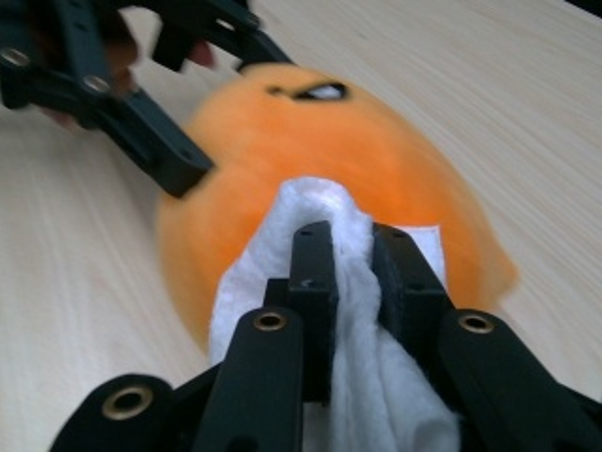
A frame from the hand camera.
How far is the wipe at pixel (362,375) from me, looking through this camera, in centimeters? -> 6.9 centimeters
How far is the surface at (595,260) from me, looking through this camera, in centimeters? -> 22.8 centimeters
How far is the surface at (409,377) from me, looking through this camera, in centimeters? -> 6.6 centimeters
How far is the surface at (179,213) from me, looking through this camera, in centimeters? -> 12.2 centimeters
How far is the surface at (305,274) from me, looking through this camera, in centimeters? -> 7.7 centimeters
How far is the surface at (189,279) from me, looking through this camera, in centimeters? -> 10.9 centimeters
